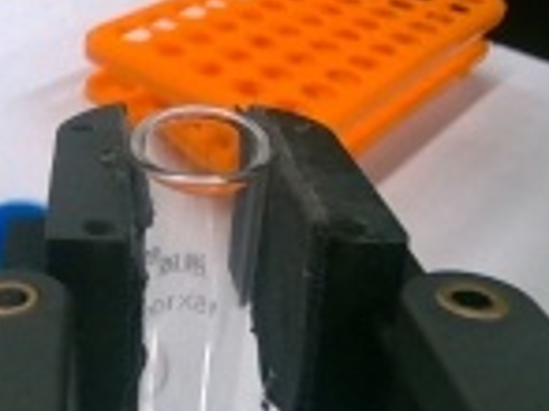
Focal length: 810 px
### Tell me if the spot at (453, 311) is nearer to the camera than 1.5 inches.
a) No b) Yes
a) No

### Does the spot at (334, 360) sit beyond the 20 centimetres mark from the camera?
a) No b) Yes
a) No

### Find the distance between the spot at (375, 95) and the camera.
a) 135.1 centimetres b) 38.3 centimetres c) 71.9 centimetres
b) 38.3 centimetres

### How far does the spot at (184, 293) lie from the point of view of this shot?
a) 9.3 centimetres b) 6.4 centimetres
a) 9.3 centimetres

